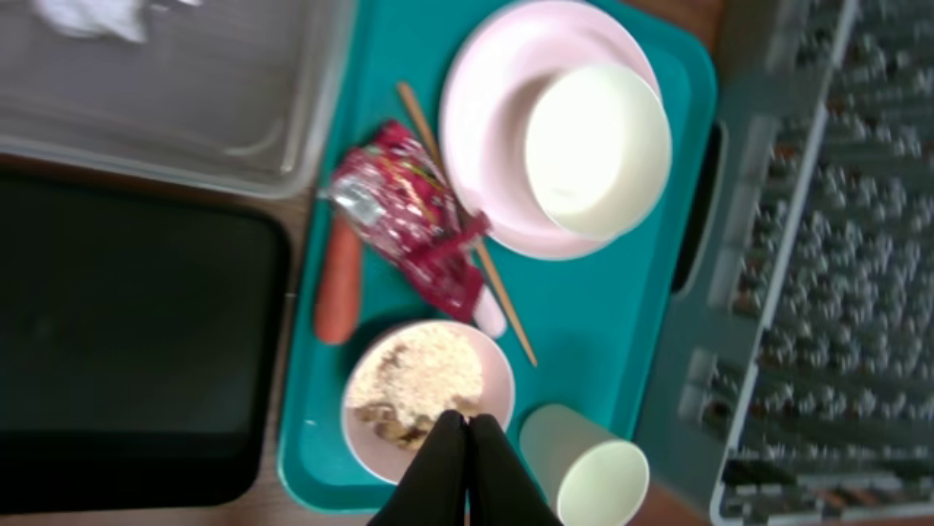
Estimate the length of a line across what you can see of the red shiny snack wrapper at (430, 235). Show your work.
Real span ≈ 12.5 cm
Endpoints: (354, 149), (480, 292)
Span in the image = √((480 - 354)² + (292 - 149)²) = 191 px
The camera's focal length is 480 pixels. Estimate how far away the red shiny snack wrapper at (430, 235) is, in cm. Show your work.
Depth = focal length · real span / span in the image = 480 · 12.5 / 191 = 31.4 cm
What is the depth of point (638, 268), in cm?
41.9
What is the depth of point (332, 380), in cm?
34.1
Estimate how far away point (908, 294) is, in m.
0.528
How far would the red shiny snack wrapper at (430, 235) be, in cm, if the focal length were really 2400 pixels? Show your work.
Depth = focal length · real span / span in the image = 2400 · 12.5 / 191 = 157.1 cm
